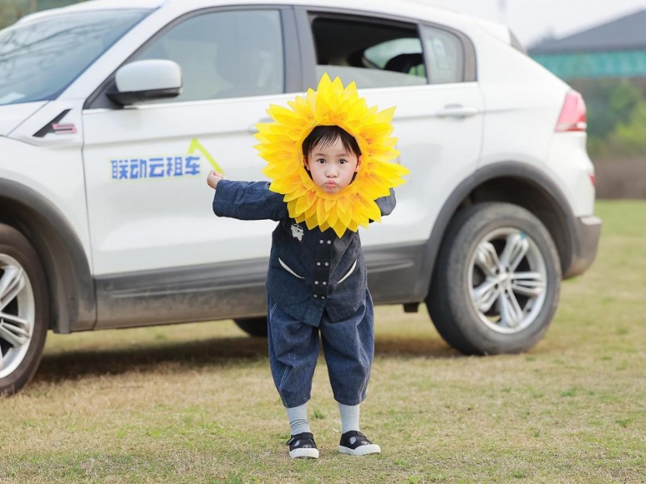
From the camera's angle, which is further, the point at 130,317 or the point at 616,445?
the point at 130,317

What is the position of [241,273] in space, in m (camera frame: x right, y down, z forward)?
(-0.41, 0.16, 10.55)

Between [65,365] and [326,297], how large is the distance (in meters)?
4.78

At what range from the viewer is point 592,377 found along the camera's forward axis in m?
10.5

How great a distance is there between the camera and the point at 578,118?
1249 centimetres

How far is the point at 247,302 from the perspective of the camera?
10.7 metres

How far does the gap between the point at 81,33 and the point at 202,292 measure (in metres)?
1.44

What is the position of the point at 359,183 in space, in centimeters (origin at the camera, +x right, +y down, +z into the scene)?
(13, -20, 715)

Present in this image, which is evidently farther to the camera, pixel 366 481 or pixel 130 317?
pixel 130 317

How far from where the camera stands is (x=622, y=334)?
13.8 metres

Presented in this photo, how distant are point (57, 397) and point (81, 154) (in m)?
1.13

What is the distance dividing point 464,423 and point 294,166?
1.81 m

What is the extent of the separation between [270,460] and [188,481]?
0.60 m

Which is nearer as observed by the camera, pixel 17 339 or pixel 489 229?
pixel 17 339

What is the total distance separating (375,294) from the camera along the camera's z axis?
11297 mm

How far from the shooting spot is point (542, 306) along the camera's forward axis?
40.1 feet

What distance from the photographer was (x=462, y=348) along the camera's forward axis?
11977 millimetres

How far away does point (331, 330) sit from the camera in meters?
7.47

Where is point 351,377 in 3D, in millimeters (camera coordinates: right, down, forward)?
(100, 483, 7520)

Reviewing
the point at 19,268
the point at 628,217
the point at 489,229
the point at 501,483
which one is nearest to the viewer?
the point at 501,483

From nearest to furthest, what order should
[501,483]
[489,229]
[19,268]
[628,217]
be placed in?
[501,483], [19,268], [489,229], [628,217]

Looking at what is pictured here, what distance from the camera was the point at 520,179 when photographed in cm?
1216

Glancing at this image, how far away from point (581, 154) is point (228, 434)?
4.93m
